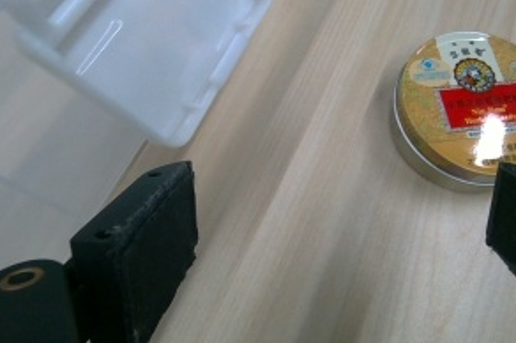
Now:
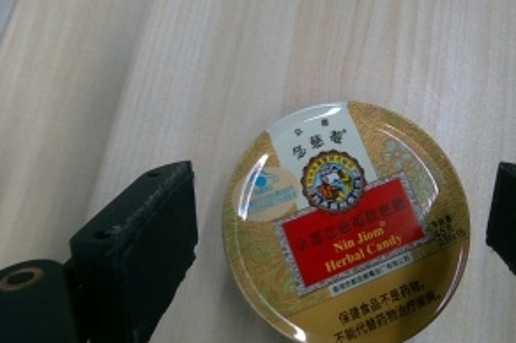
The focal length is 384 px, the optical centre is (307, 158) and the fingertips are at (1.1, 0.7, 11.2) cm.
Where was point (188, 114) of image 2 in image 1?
[367, 36]
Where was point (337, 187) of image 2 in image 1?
[476, 79]
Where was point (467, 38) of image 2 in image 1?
out of view
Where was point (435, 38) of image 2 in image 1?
out of view
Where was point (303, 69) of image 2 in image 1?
[446, 29]
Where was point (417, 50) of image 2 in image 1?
out of view
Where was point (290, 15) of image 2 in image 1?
out of view
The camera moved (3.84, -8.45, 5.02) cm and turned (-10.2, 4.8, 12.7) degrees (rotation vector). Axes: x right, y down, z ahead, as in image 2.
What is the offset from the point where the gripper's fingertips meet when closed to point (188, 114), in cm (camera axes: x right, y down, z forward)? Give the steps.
In image 1: (367, 36)
Lens distortion: small
Without the rotation = (367, 36) rotated by (10.2, -4.8, -12.7) degrees = (300, -51)
Disparity in y = -51 - 114 = -165 px
Pixels from centre = -51 - 158 = -209 px
Depth = (focal length × move down - pixels from centre × move ahead) / disparity = (384 × (-8.45) - (-209) × 5.02) / (-165) = (-3244.8 - (-1049.18)) / (-165) = -2195.62 / (-165) = 13.3 cm
Right of the camera = (x - centre x) × depth / focal length = (188 - 307) × 13.3 / 384 = -4.1 cm
Down from the camera = (y - centre y) × depth / focal length = (114 - 158) × 13.3 / 384 = -1.5 cm
Offset = (right, down, depth) - fingertips = (-4.1, -1.5, 13.3) - (1.1, 0.7, 11.2) = (-5.2, -2.2, 2.1) cm
Between the fingers? no
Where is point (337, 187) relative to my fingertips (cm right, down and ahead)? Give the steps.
In image 1: (476, 79)
Lens distortion: small
Without the rotation = (476, 79) rotated by (10.2, -4.8, -12.7) degrees = (419, -25)
Disparity in y = -25 - 187 = -212 px
Pixels from centre = -25 - 158 = -183 px
Depth = (focal length × move down - pixels from centre × move ahead) / disparity = (384 × (-8.45) - (-183) × 5.02) / (-212) = (-3244.8 - (-918.66)) / (-212) = -2326.14 / (-212) = 11.0 cm
Right of the camera = (x - centre x) × depth / focal length = (337 - 307) × 11.0 / 384 = 0.9 cm
Down from the camera = (y - centre y) × depth / focal length = (187 - 158) × 11.0 / 384 = 0.8 cm
Offset = (right, down, depth) - fingertips = (0.9, 0.8, 11.0) - (1.1, 0.7, 11.2) = (-0.2, 0.1, -0.2) cm
Between the fingers? yes
